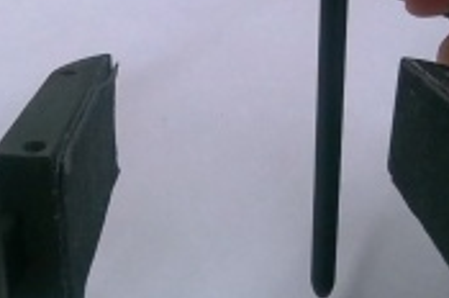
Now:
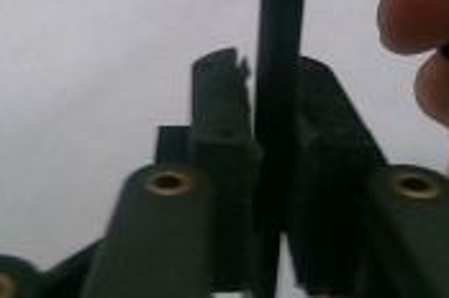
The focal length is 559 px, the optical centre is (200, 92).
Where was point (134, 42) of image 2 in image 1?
[170, 61]
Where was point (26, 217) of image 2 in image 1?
hidden
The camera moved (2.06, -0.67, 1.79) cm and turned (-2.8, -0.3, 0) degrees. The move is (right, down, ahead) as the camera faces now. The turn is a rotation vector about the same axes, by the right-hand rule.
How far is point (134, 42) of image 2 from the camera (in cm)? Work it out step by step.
Match in image 1: (170, 61)
Lens distortion: small
Corrected for the turn = (170, 61) rotated by (2.8, 0.3, 0) degrees = (173, 34)
Disparity in x = 173 - 134 = 39 px
Pixels from centre = 173 - 200 = -27 px
Depth = (focal length * move right - pixels from centre * move ahead) / disparity = (559 * 2.06 - (-27) * 1.79) / 39 = (1151.54 - (-48.33)) / 39 = 1199.87 / 39 = 30.8 cm
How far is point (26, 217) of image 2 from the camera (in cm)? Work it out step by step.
Match in image 1: hidden, so can't triangulate
Depth ~ 20.3 cm
